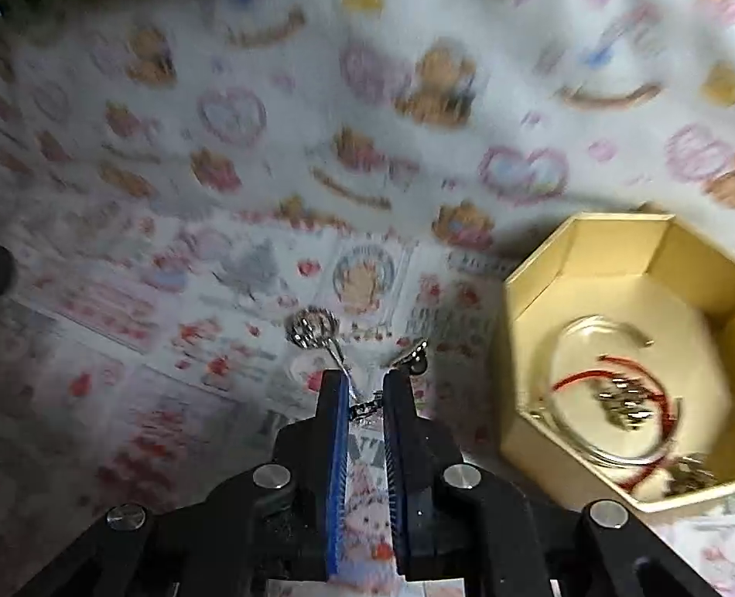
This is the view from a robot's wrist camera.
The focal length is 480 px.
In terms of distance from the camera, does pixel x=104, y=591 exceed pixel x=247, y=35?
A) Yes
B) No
B)

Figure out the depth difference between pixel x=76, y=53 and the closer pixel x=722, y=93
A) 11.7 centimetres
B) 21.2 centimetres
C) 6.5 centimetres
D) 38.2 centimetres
C)

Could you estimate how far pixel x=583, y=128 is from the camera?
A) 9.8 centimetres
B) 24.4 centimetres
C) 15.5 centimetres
C)

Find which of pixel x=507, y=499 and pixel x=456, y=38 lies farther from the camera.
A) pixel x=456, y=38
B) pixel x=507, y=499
A)

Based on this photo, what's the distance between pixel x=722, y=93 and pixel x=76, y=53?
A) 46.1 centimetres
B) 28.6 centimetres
B)

